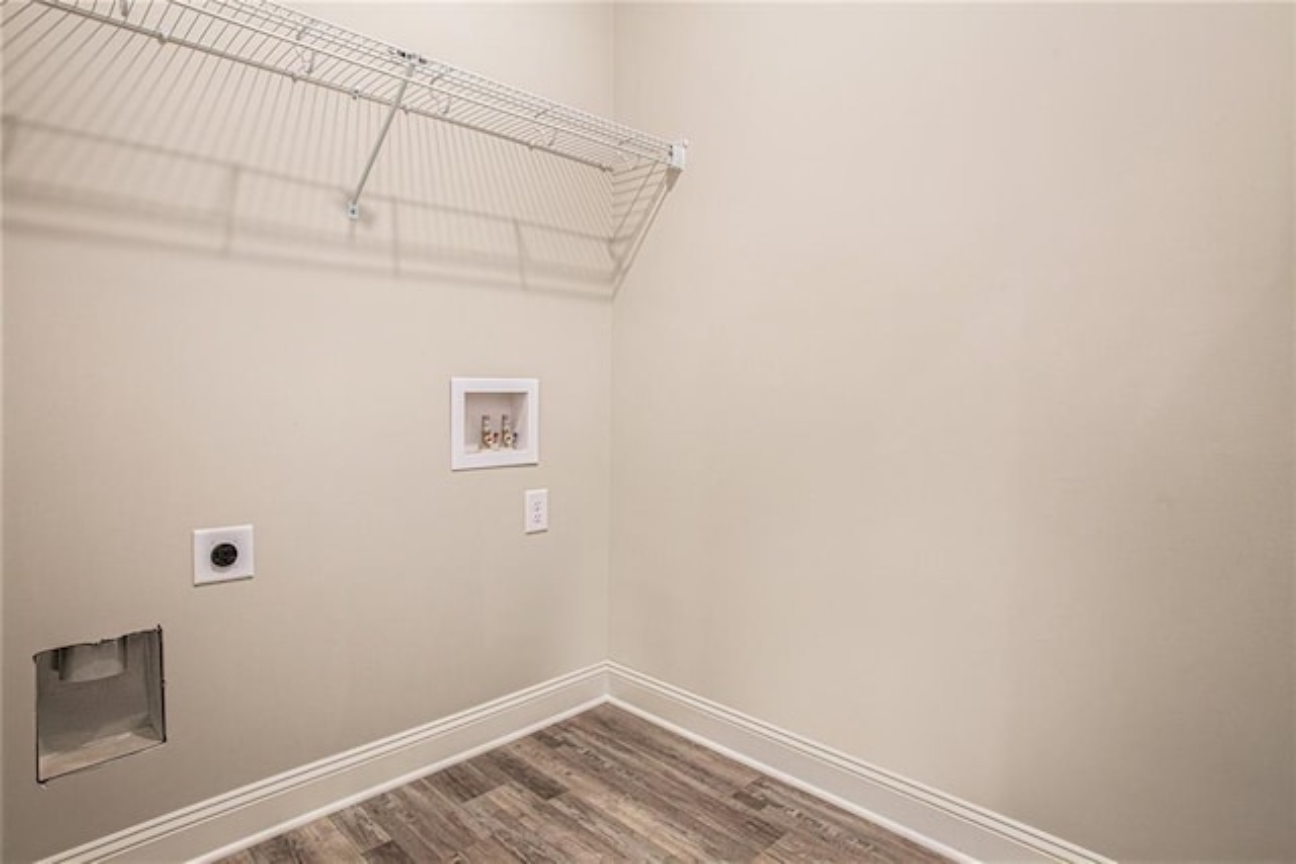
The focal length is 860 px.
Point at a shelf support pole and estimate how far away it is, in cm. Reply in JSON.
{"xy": [379, 142], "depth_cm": 161.4}
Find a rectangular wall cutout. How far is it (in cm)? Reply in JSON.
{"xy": [98, 703], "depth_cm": 149.4}
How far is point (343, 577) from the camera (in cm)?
171.4
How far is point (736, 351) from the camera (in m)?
1.921
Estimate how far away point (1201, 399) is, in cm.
132.2
